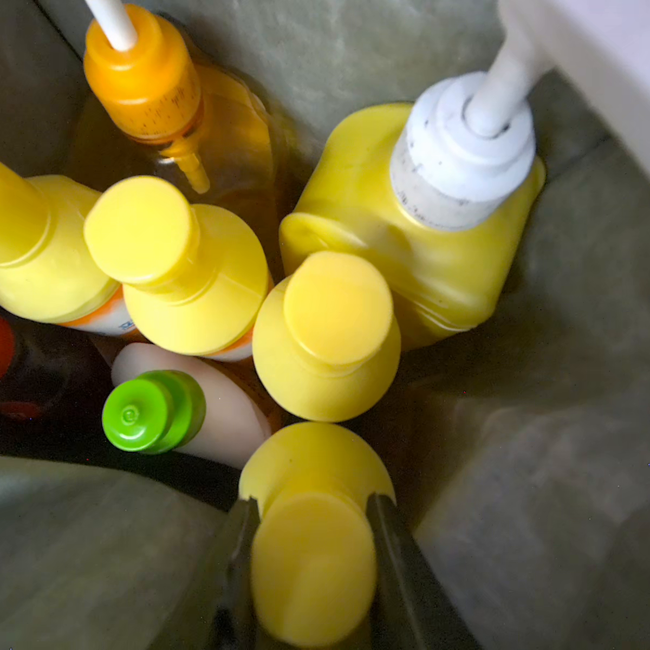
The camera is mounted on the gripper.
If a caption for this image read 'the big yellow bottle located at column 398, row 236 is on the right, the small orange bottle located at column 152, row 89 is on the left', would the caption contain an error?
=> no
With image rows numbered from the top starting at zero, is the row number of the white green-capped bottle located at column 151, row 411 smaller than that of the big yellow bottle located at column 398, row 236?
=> no
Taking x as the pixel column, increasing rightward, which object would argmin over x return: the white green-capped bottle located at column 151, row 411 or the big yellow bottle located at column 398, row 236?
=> the white green-capped bottle
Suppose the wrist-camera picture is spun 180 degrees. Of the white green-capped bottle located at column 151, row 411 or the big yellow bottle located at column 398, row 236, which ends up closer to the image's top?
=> the white green-capped bottle
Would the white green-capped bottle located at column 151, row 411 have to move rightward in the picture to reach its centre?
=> yes
